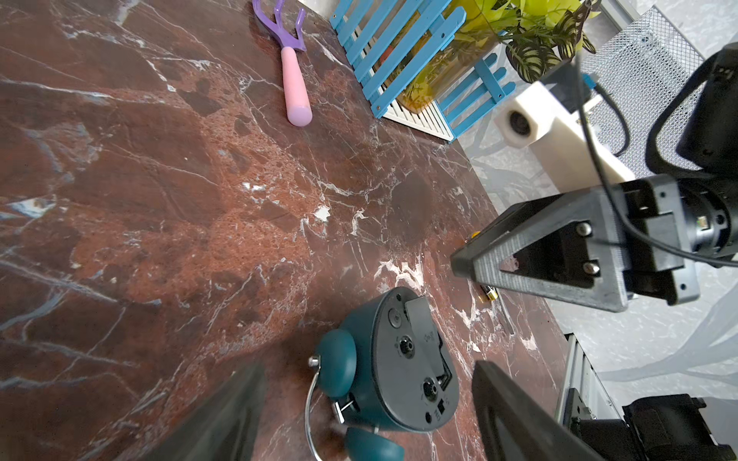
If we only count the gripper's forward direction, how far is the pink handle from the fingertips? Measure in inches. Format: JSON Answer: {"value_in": 9.4}
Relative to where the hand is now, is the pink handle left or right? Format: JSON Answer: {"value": "left"}
